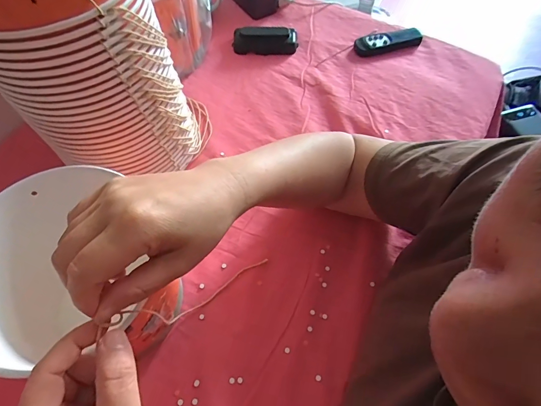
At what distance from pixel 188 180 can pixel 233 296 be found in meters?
0.192

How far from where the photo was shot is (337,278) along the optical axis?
14.97 inches

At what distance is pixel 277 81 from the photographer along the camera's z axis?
54.1cm

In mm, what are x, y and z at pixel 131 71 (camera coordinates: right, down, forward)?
(-125, -118, 305)

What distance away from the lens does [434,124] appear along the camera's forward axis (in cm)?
49.4

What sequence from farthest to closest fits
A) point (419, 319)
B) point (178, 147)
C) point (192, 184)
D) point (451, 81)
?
point (451, 81), point (178, 147), point (419, 319), point (192, 184)

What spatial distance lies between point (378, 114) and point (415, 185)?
0.745ft

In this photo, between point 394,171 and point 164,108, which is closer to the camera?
point 394,171

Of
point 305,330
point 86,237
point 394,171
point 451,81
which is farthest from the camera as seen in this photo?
point 451,81

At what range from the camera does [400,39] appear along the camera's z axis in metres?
0.586

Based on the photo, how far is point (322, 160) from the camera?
326 millimetres

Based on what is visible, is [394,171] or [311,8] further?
[311,8]

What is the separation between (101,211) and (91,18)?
0.164m

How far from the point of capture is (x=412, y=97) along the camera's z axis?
0.515 m

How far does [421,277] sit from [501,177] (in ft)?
0.322

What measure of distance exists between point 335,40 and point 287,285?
452 millimetres

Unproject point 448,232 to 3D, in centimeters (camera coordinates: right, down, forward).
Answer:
(14.2, 2.4, 27.1)

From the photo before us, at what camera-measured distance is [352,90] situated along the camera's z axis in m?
0.523

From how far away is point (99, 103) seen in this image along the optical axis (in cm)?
32.4

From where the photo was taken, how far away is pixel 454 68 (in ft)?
1.822

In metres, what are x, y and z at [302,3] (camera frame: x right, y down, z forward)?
(0.061, -0.382, 0.649)

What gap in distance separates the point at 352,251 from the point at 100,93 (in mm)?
309

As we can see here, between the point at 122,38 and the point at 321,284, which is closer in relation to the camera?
the point at 122,38
